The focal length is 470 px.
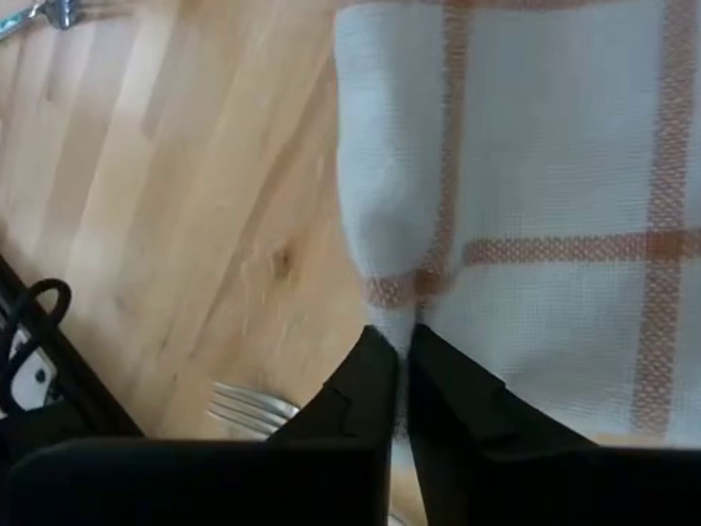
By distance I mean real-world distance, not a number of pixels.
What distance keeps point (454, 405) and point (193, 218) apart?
0.726 feet

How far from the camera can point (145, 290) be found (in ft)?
0.924

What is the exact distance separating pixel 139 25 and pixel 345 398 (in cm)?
29.0

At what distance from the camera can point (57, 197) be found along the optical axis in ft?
1.073

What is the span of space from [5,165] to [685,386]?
1.472 feet

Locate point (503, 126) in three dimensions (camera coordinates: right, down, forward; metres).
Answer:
(0.050, -0.045, 0.157)

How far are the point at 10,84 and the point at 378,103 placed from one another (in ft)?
1.200

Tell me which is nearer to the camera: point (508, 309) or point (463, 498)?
point (463, 498)

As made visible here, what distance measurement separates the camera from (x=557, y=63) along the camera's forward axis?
6.09 inches

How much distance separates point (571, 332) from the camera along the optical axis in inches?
5.92

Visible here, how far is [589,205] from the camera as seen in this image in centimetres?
15.2

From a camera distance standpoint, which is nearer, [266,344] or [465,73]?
[465,73]

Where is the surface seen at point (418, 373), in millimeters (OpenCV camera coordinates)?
(12, 19, 83)

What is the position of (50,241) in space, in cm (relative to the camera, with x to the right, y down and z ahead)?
(-21.6, -1.5, 33.3)

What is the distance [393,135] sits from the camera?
124 millimetres

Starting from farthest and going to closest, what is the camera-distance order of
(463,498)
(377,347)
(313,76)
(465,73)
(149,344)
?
(149,344), (313,76), (465,73), (377,347), (463,498)

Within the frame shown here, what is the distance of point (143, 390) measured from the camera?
28.6cm

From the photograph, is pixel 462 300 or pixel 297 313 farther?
pixel 297 313

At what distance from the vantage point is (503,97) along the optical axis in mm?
156

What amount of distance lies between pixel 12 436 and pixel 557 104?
0.314 m

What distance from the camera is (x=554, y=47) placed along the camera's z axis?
0.507 feet

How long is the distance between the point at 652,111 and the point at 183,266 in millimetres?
226

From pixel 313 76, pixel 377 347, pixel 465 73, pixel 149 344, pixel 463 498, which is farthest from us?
pixel 149 344
